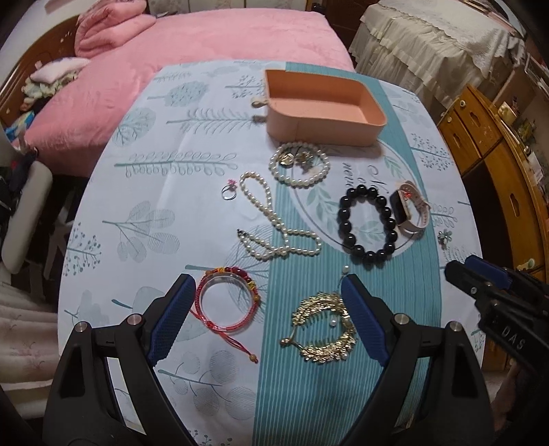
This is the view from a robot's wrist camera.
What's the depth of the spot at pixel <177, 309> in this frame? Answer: 8.8 centimetres
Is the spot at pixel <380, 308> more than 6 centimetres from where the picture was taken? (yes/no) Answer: yes
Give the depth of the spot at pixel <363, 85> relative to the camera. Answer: 29.2 centimetres
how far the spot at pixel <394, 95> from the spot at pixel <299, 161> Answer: 34.9 centimetres
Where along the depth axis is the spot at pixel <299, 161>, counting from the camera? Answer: 26.3 centimetres
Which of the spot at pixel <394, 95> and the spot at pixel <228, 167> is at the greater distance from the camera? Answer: the spot at pixel <394, 95>
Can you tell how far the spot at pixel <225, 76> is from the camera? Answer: 34.7 centimetres
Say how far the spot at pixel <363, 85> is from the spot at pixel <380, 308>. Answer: 36.4 centimetres
